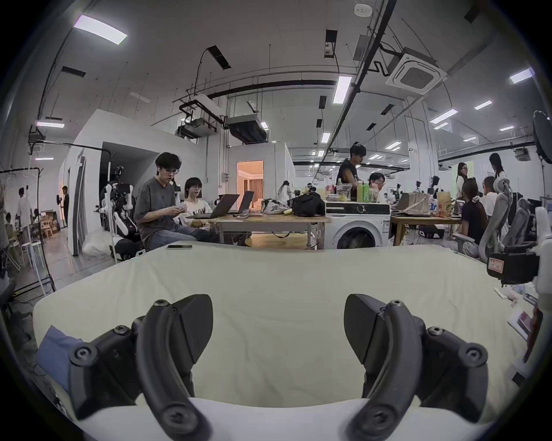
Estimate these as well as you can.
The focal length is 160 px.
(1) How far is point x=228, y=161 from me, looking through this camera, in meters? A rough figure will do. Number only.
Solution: 6.12
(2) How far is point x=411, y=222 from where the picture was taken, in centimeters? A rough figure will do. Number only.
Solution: 109
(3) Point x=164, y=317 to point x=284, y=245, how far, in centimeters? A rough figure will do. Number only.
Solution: 144
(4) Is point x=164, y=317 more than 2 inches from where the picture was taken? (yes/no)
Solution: yes
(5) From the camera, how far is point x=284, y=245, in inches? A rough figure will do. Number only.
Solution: 59
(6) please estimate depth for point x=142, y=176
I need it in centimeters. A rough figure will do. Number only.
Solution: 374
